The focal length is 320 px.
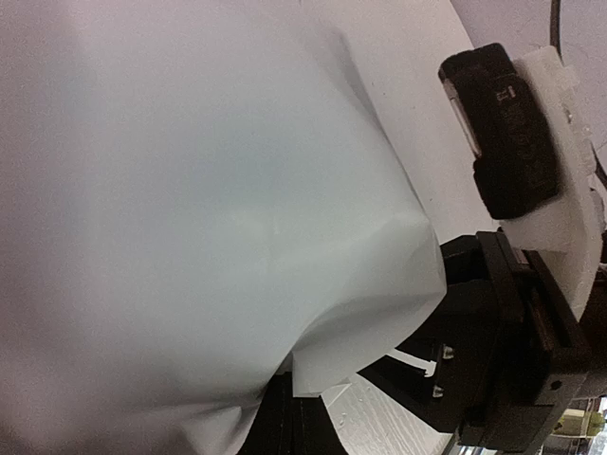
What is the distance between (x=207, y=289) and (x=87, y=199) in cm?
5.9

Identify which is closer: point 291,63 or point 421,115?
point 291,63

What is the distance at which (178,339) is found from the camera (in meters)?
0.115

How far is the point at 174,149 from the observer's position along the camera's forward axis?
12.4 cm

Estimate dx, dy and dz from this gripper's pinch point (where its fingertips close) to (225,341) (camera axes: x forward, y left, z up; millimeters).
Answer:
(33, 30, 2)

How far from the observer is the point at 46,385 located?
0.260 feet

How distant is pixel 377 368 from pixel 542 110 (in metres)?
0.115

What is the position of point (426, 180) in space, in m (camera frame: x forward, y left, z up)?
(0.241, -0.104, 0.033)

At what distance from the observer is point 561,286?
0.275ft

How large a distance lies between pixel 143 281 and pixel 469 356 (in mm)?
118

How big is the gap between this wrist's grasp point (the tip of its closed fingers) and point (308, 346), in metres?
0.047

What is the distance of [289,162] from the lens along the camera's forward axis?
16.1 centimetres

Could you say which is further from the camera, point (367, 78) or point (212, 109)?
point (367, 78)

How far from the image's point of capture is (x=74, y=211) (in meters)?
0.096

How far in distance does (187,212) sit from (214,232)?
0.014 m

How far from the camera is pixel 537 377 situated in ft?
0.223

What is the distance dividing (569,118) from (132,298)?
0.500ft

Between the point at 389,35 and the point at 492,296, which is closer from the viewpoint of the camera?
the point at 492,296

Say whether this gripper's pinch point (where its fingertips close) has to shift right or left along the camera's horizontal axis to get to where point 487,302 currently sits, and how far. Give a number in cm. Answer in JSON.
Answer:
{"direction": "right", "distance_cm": 6.2}

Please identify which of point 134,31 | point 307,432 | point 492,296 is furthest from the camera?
point 134,31

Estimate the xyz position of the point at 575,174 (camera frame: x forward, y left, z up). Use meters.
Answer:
(0.066, -0.078, 0.013)

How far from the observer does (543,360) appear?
2.61 inches

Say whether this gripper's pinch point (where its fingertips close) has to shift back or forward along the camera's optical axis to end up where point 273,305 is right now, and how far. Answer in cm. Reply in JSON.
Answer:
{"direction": "forward", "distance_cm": 4.9}

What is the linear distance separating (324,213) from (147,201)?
0.091 m

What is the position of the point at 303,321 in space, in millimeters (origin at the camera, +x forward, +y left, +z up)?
(151, -4, -48)

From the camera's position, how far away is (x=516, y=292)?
9.1 centimetres

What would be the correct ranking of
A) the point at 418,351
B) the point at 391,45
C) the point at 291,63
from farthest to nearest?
the point at 391,45
the point at 291,63
the point at 418,351
